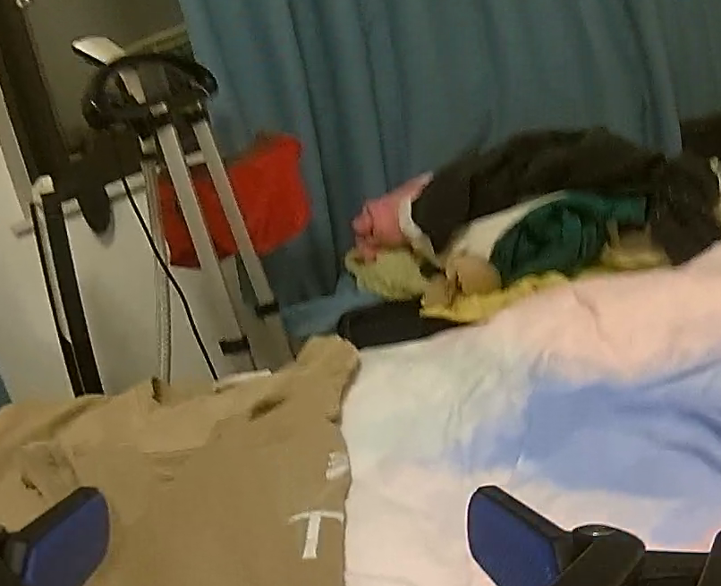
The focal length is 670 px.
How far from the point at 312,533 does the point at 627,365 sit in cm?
26.3

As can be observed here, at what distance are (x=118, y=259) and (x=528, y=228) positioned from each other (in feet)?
3.729

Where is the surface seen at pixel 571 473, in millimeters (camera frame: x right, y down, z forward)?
(128, 106, 375)

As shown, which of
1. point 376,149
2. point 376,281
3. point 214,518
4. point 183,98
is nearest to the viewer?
point 214,518

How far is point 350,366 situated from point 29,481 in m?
0.290

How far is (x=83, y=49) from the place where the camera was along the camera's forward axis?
3.425ft

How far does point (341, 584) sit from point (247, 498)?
0.111 metres

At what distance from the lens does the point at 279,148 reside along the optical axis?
1214 mm

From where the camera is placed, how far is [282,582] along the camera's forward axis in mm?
324

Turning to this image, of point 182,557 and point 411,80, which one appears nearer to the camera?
point 182,557

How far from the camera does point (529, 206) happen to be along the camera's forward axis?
1.143 metres

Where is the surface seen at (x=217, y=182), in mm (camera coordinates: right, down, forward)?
(-271, -214, 1245)

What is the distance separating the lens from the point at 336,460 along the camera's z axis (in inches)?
17.31

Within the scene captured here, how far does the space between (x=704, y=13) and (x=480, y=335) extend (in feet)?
4.646

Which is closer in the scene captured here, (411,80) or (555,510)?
(555,510)

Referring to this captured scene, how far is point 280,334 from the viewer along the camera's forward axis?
132.5 centimetres

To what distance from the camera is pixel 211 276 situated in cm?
110.9

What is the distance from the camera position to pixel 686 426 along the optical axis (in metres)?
0.380

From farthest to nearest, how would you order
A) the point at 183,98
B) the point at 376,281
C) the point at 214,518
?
the point at 376,281, the point at 183,98, the point at 214,518

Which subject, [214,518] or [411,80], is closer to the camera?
[214,518]

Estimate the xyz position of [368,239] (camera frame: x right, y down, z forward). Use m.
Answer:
(0.019, -0.114, 1.406)

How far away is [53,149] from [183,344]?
2.385ft

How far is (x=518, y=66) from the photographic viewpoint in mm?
1517
